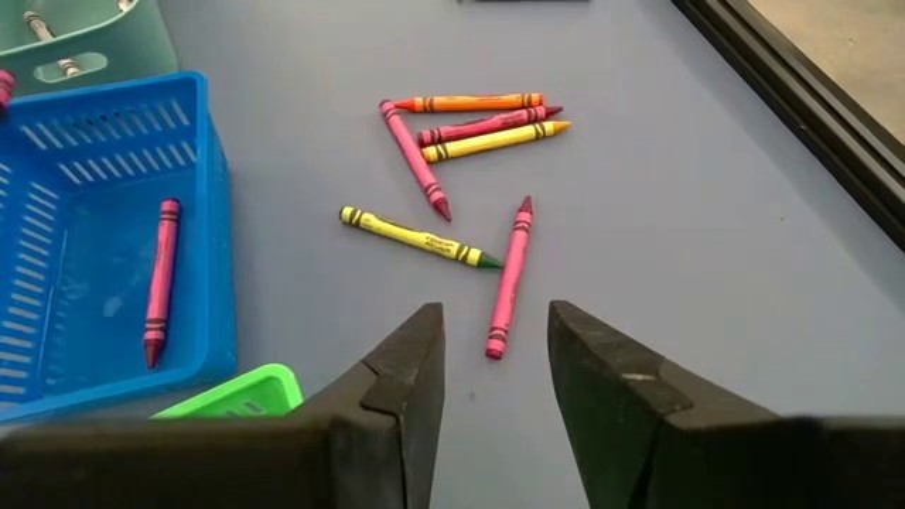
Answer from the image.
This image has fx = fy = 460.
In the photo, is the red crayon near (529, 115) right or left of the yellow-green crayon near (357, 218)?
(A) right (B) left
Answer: (A)
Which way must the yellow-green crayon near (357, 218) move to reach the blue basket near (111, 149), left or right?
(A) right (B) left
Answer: (B)
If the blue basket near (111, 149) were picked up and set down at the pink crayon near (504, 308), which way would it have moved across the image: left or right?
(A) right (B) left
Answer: (A)
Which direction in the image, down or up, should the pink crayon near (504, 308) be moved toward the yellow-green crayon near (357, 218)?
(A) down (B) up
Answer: (B)
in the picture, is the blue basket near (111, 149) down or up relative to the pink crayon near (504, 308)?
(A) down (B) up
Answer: (B)
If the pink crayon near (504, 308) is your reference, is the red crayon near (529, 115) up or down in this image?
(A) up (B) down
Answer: (A)
